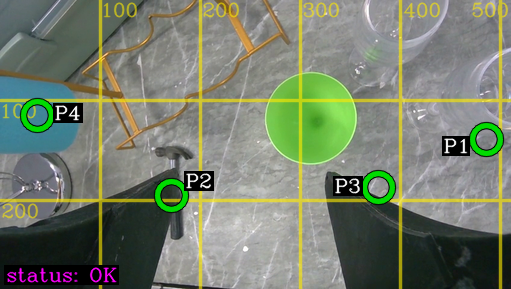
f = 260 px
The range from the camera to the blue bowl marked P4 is 0.260 m.
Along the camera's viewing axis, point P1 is 0.341 m out.
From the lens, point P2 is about 0.140 m away.
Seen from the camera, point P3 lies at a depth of 0.379 m.
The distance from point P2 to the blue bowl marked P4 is 0.221 m.
